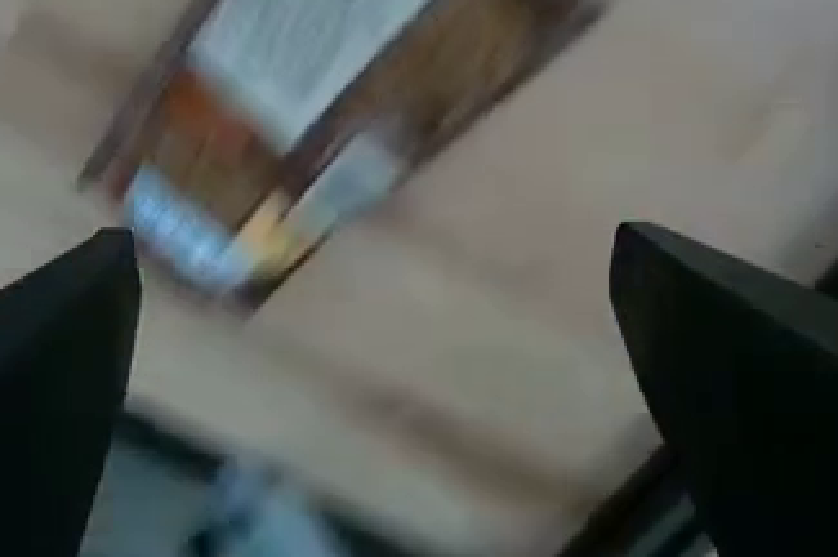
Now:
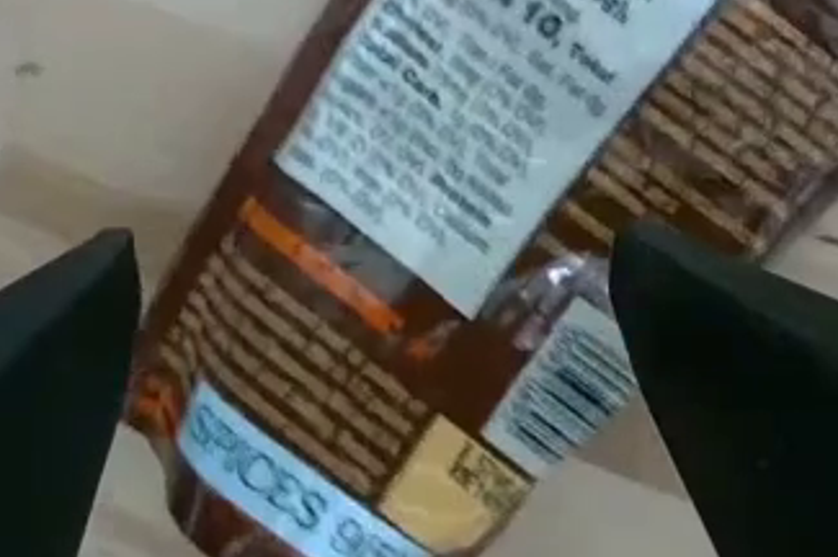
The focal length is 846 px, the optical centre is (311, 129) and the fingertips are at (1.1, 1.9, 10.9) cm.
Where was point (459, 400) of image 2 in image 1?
[288, 181]
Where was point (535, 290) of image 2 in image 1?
[328, 135]
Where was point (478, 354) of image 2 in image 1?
[299, 159]
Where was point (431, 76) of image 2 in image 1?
[282, 2]
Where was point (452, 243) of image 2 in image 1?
[291, 96]
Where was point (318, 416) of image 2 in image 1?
[206, 189]
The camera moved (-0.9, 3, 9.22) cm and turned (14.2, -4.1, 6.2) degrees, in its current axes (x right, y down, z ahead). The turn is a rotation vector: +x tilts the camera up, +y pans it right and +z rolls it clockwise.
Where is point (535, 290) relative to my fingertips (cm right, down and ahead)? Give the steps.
In image 1: (328, 135)
Lens distortion: small
Without the rotation = (328, 135) rotated by (-14.2, 4.1, -6.2) degrees = (403, 344)
Parallax in x = 403 − 535 = -132 px
Pixels from centre = 403 − 311 = 92 px
Depth = (focal length × move right − pixels from centre × move ahead) ÷ parallax = (846 × (-0.9) − 92 × 9.22) ÷ (-132) = (-761.4 − 848.24) ÷ (-132) = -1609.64 ÷ (-132) = 12.2 cm
Right of the camera = (x − centre x) × depth ÷ focal length = (535 − 311) × 12.2 ÷ 846 = 3.2 cm
Down from the camera = (y − centre y) × depth ÷ focal length = (290 − 129) × 12.2 ÷ 846 = 2.3 cm
Offset = (right, down, depth) − fingertips = (3.2, 2.3, 12.2) − (1.1, 1.9, 10.9) = (2.1, 0.4, 1.3) cm
Between the fingers? maybe
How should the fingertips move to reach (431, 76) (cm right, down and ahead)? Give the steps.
In image 1: (282, 2)
Lens distortion: small
Without the rotation = (282, 2) rotated by (-14.2, 4.1, -6.2) degrees = (341, 213)
Parallax in y = 213 − 76 = 137 px
Pixels from centre = 213 − 129 = 84 px
Depth = (focal length × move down − pixels from centre × move ahead) ÷ parallax = (846 × 3 − 84 × 9.22) ÷ 137 = (2538 − 774.48) ÷ 137 = 1763.52 ÷ 137 = 12.9 cm
Right of the camera = (x − centre x) × depth ÷ focal length = (431 − 311) × 12.9 ÷ 846 = 1.8 cm
Down from the camera = (y − centre y) × depth ÷ focal length = (76 − 129) × 12.9 ÷ 846 = -0.8 cm
Offset = (right, down, depth) − fingertips = (1.8, -0.8, 12.9) − (1.1, 1.9, 10.9) = (0.7, -2.7, 2.0) cm
Between the fingers? no
